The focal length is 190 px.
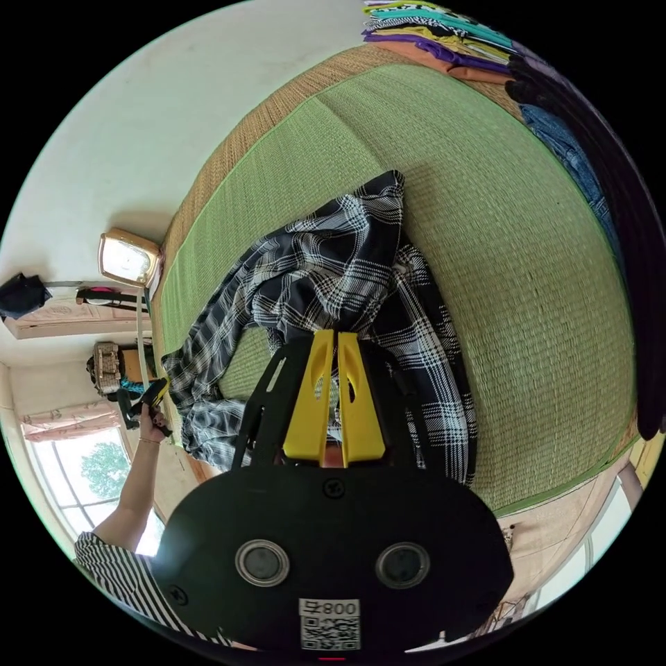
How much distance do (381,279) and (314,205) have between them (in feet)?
0.412

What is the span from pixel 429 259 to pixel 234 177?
1.269ft

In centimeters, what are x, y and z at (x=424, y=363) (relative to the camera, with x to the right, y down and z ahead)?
(6.0, 1.8, 12.5)

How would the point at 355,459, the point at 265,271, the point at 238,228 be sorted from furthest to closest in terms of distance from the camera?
the point at 238,228 > the point at 265,271 > the point at 355,459

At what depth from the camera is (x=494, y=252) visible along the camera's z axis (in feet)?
0.337

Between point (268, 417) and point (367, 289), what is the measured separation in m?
0.096

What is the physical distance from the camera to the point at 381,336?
0.465 feet

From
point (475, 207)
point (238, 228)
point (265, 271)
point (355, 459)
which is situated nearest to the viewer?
point (355, 459)

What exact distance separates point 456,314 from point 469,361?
3.4cm

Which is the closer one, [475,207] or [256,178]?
[475,207]

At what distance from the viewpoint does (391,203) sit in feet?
0.399

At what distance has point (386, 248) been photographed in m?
0.122

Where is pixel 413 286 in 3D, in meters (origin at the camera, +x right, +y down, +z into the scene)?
(0.054, -0.036, 0.127)

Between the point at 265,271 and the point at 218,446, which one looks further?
the point at 218,446

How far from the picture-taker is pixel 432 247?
4.96 inches

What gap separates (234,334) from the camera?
0.782 feet

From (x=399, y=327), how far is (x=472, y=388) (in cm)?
6.9

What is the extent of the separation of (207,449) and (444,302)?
0.500 metres

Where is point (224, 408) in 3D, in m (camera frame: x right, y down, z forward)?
(-0.180, 0.113, 0.268)

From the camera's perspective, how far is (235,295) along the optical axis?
218 millimetres

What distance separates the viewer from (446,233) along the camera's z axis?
11.9 centimetres

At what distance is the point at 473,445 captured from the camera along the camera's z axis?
108 mm

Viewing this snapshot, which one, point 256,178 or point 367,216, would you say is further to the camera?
point 256,178
